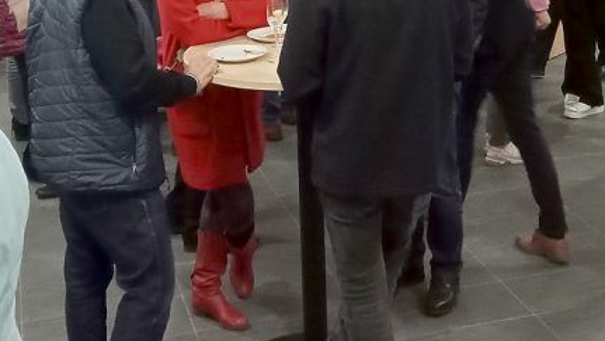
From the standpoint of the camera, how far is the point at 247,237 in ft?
13.6

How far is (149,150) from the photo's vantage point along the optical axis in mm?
3031

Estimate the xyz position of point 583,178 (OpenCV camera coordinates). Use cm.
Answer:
(121, 3, 550)

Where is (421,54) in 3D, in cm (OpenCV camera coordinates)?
(27, -27, 288)

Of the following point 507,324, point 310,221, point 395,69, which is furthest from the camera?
point 507,324

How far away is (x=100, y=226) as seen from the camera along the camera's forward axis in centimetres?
306

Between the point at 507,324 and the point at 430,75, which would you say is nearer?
the point at 430,75

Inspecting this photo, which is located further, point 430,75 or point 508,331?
point 508,331

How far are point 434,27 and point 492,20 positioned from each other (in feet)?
4.72

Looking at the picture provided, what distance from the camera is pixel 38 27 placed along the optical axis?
9.85ft

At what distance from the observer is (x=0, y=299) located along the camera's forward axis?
1924 millimetres

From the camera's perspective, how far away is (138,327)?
3.11 m

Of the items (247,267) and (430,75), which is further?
(247,267)

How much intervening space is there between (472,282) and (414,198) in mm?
1445

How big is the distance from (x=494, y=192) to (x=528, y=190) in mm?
150

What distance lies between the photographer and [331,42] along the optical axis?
9.42 feet

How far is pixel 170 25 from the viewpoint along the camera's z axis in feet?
12.8

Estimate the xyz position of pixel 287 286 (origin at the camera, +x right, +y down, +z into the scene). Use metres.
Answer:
(-0.05, 0.40, 4.39)

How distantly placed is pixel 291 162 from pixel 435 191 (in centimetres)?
290

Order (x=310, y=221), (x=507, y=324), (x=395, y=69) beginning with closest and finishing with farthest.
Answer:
(x=395, y=69)
(x=310, y=221)
(x=507, y=324)

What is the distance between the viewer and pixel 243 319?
13.3 feet

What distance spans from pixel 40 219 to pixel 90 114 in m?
2.31

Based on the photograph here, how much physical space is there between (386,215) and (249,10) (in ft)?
3.94
